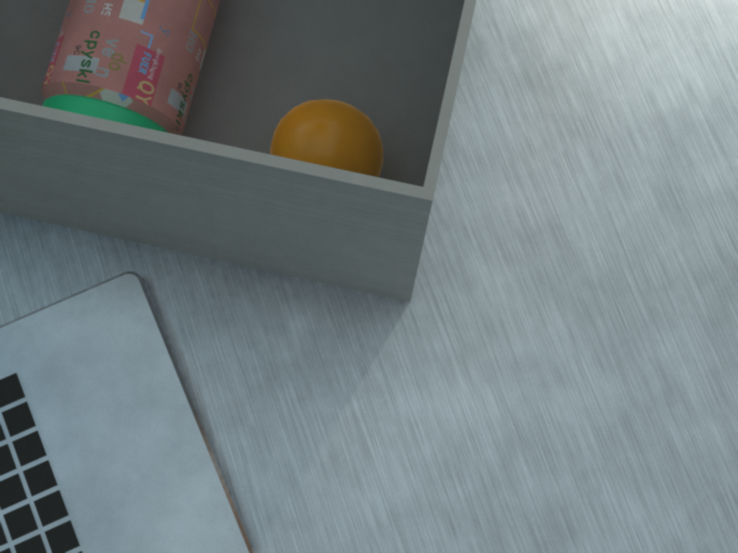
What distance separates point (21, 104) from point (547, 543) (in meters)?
0.378

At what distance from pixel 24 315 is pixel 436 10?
0.333 meters

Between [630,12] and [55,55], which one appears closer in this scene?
[55,55]

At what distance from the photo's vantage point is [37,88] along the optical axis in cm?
59.1

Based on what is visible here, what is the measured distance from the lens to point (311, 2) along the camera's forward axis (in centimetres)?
60.2

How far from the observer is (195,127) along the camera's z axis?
1.917 feet

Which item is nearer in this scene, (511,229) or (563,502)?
(563,502)

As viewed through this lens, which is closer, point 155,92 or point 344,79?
point 155,92

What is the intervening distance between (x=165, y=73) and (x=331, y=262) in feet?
0.487

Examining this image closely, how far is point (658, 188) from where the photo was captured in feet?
1.893

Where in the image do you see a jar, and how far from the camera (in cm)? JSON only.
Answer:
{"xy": [130, 60], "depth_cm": 50.6}

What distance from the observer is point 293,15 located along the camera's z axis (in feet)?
1.970

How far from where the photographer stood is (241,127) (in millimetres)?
584

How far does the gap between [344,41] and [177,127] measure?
0.440 feet

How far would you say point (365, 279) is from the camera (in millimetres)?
523

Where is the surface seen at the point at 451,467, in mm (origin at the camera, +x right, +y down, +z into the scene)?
(50, 116, 541)

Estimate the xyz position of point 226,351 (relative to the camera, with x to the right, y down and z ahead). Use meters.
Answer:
(-0.089, 0.047, 0.556)

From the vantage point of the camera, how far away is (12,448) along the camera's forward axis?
1.748ft
